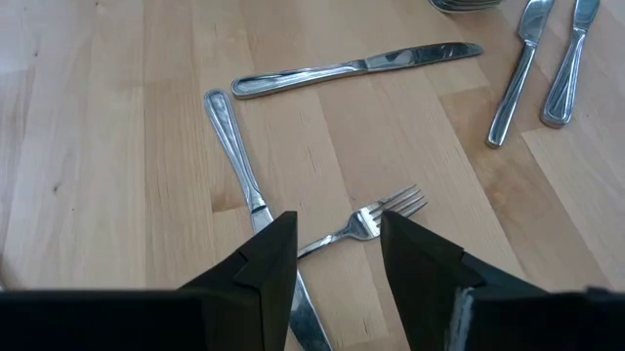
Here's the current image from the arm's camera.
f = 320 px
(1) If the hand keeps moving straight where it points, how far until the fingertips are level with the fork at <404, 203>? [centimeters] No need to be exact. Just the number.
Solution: 10
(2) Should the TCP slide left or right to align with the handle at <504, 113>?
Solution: right
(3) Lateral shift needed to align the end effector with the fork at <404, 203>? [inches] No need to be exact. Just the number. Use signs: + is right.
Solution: +2
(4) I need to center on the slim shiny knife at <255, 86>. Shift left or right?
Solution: left
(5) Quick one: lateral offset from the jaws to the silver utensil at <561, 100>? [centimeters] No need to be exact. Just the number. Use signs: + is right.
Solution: +19
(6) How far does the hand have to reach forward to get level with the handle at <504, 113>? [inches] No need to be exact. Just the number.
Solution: 6
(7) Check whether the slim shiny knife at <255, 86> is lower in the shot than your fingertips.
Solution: no
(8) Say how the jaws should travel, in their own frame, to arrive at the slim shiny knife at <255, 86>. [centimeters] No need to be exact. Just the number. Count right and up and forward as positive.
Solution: -6, +3, +17
